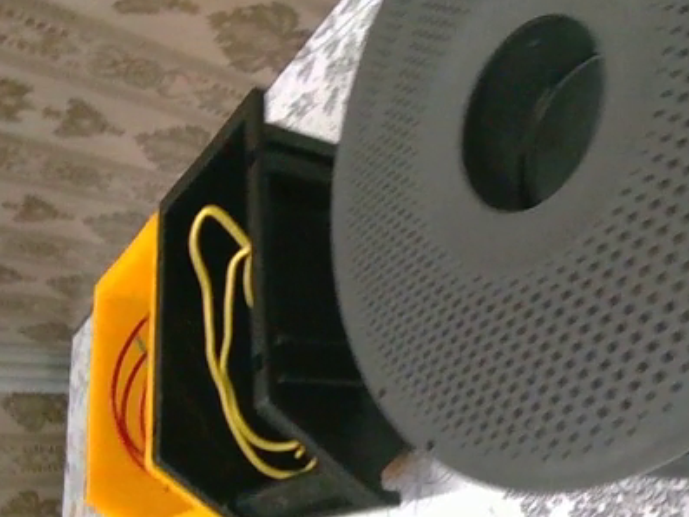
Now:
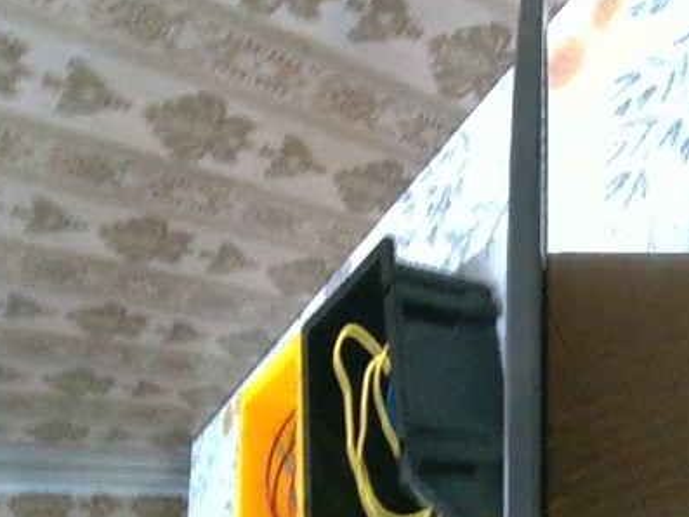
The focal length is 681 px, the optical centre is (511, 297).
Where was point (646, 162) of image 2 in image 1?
hidden
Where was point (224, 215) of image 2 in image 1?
[69, 62]
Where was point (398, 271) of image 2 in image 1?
[268, 135]
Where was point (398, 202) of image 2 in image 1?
[294, 60]
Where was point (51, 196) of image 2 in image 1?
out of view
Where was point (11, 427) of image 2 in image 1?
out of view
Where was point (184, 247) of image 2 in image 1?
[21, 100]
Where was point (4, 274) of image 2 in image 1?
out of view
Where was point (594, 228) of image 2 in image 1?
hidden
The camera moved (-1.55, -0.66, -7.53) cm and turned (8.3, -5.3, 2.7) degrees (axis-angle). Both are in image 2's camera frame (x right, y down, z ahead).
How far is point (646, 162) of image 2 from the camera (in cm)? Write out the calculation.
Match in image 1: hidden, so can't triangulate
Depth by eye ≈ 34.5 cm
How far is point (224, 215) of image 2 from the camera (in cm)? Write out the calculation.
Match in image 1: (69, 62)
Lens distortion: too large to triangulate
Depth by eye ≈ 54.4 cm
